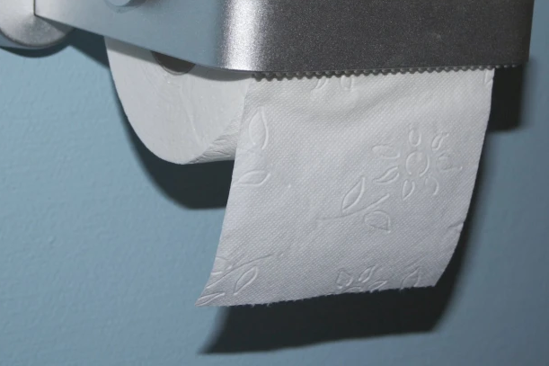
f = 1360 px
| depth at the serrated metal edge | 48.7 centimeters |
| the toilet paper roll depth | 48.6 centimeters |
